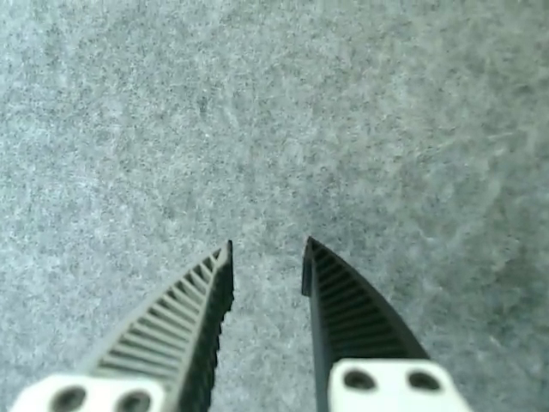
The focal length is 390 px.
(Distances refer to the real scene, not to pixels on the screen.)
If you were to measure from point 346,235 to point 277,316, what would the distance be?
0.04m

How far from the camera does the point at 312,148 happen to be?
161 millimetres

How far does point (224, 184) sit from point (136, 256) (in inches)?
2.03

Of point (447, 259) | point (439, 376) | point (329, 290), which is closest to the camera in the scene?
point (439, 376)

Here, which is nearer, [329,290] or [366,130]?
[329,290]

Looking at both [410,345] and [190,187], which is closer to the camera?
[410,345]

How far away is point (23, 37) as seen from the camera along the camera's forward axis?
0.616 ft

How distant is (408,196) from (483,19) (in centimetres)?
7.4

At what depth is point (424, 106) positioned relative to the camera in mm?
153

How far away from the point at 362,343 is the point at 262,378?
0.09 metres

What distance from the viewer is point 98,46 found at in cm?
18.0

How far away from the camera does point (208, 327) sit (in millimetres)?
99

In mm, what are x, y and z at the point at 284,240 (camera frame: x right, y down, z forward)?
(4, 12, 162)

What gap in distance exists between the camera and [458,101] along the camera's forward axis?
151 mm

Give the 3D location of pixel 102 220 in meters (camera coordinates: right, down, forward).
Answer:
(-0.079, 0.004, 0.178)

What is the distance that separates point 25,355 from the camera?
0.18 m

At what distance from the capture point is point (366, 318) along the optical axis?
0.310ft

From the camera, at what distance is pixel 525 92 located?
14.7 centimetres

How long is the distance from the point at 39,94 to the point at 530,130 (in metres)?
0.21

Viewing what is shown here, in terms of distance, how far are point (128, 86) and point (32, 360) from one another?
5.38 inches

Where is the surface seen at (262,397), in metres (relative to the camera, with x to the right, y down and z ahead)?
(-0.005, 0.078, 0.162)

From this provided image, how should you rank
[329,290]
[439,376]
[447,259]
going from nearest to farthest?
[439,376]
[329,290]
[447,259]

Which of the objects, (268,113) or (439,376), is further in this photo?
(268,113)
